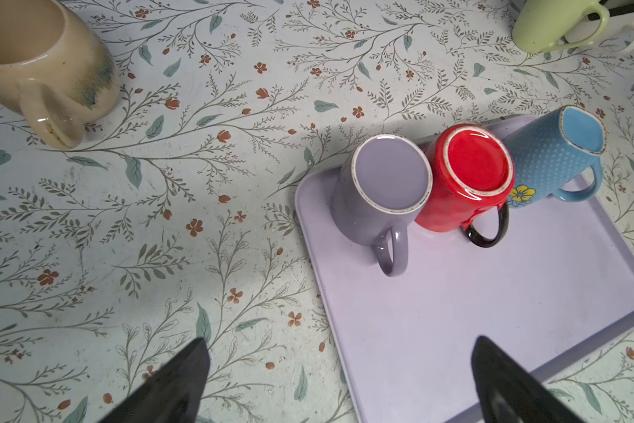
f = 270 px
In a left-to-right mirrored copy of this picture, which half holds the blue mug: right or left?
Options: left | right
-> left
What sign is the tray near [557, 290]'s horizontal offset from centre if leftward counts as positive, negative or positive?
Options: negative | positive
-> negative
